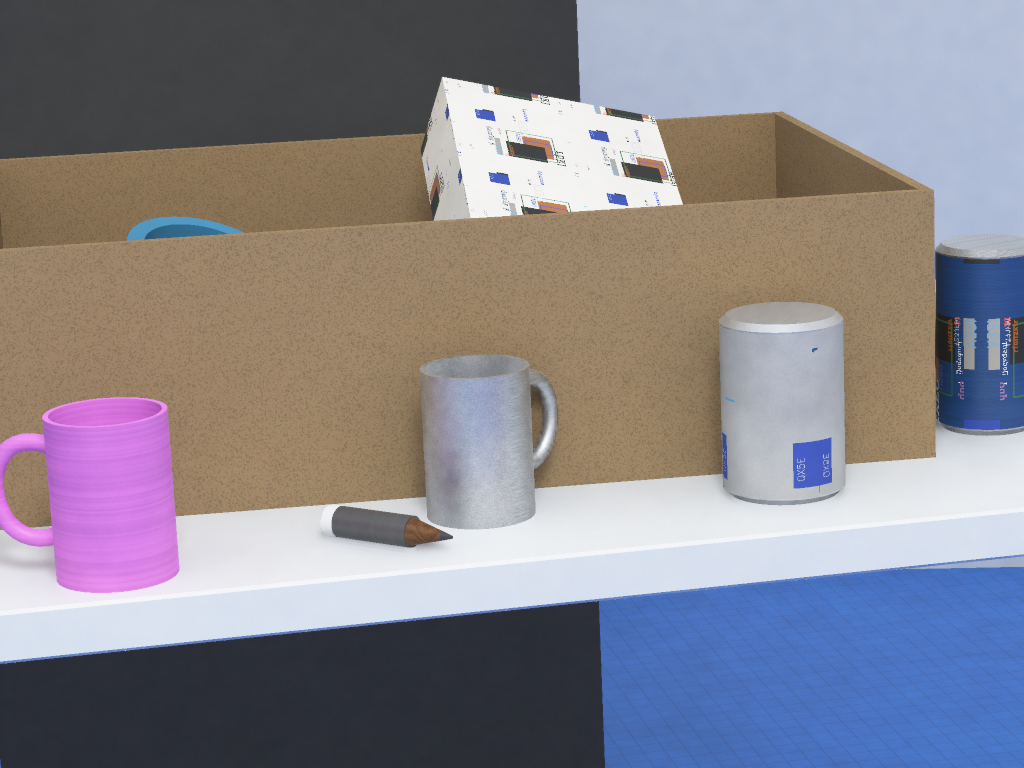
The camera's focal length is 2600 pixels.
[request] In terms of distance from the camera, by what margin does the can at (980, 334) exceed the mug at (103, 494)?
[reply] 0.24 m
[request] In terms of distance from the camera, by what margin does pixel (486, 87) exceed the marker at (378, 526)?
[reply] 0.34 m
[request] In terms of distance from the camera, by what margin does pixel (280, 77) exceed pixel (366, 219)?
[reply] 1.13 m
